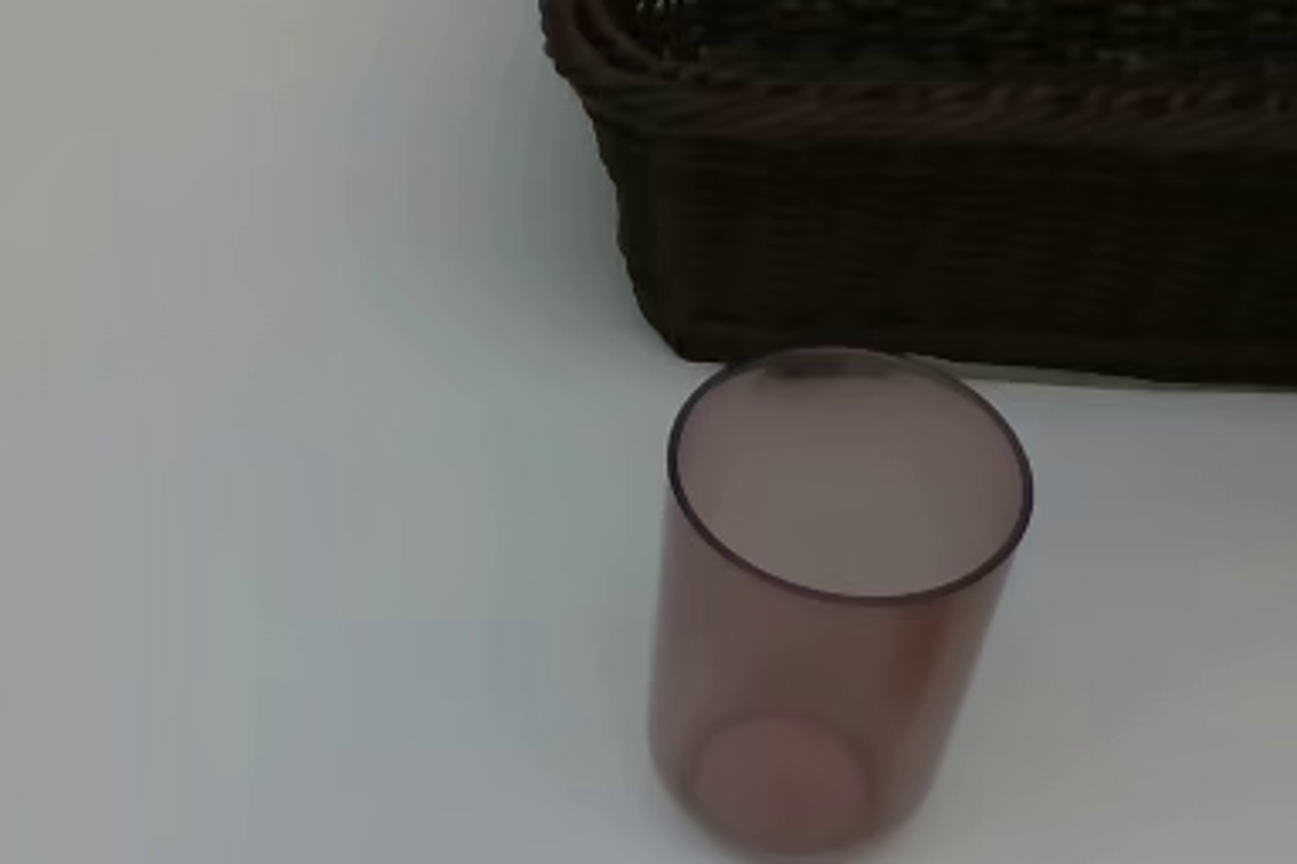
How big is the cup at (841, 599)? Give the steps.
Real size ≈ 10.9 cm
Edge pixels: (824, 858), (858, 351)
Size in pixels = √((858 - 824)² + (858 - 351)²) = 508 px
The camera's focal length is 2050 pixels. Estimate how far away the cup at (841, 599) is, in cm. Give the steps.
Depth = focal length × real size / size in pixels = 2050 × 10.9 / 508 = 44.0 cm
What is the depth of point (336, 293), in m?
0.58
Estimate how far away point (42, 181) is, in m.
0.60
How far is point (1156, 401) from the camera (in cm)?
56.2
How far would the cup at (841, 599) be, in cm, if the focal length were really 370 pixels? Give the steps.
Depth = focal length × real size / size in pixels = 370 × 10.9 / 508 = 7.9 cm
